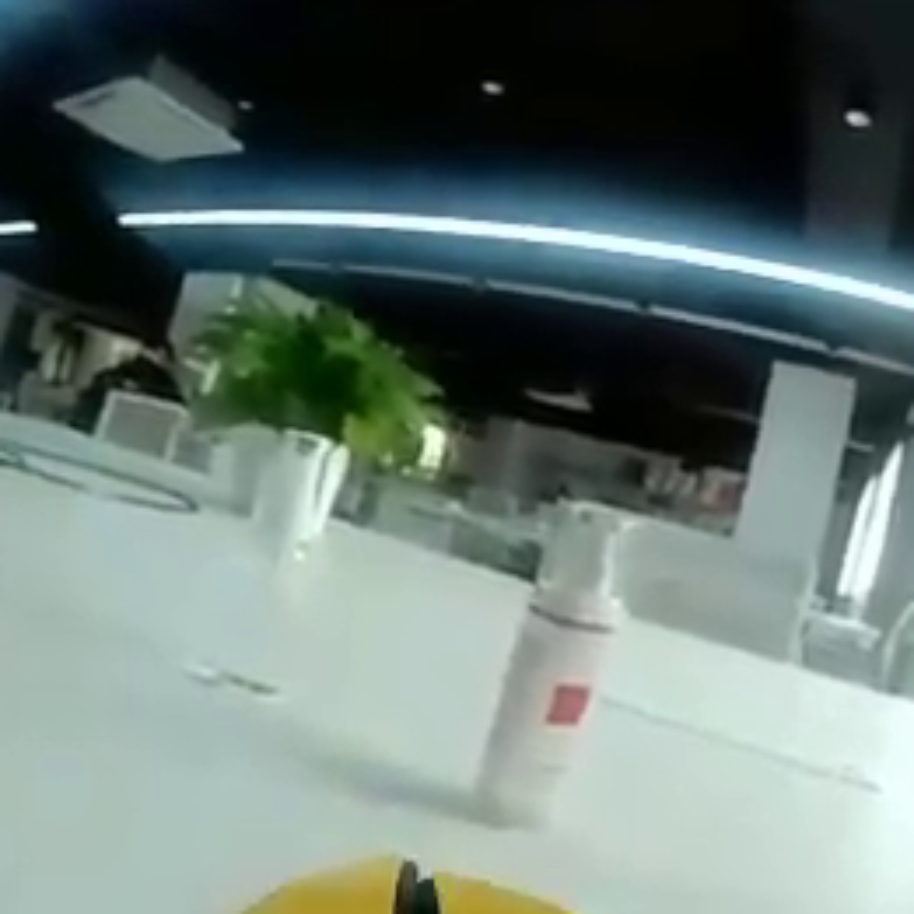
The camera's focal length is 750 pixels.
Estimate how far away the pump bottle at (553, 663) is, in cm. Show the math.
Actual size ~ 3.3 cm
Edges: (513, 651), (600, 678)
Size in pixels = sqrt((600 - 513)**2 + (678 - 651)**2) = 91 px
Depth = focal length * actual size / size in pixels = 750 * 3.3 / 91 = 27.2 cm
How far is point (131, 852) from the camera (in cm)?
17.2
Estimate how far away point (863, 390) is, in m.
4.825
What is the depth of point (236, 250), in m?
4.873
